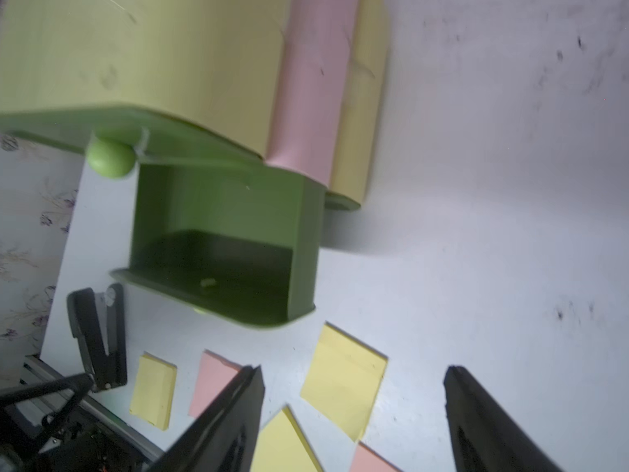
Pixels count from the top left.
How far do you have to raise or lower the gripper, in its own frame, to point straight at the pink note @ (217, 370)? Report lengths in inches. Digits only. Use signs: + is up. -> -9.0
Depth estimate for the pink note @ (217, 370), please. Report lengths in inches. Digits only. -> 14.0
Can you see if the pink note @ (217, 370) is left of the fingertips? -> Yep.
